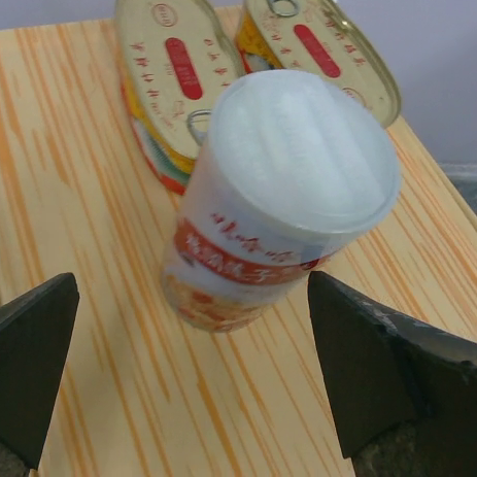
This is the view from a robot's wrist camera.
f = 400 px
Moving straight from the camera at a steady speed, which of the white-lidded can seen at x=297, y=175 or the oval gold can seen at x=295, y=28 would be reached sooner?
the white-lidded can
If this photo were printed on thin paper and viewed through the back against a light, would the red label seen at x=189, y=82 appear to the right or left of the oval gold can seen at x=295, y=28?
right
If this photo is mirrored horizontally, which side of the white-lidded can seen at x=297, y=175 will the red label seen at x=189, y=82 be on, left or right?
right
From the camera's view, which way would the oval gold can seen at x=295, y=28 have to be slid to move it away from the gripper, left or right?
right
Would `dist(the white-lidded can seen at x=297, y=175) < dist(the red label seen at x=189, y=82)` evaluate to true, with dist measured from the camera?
yes
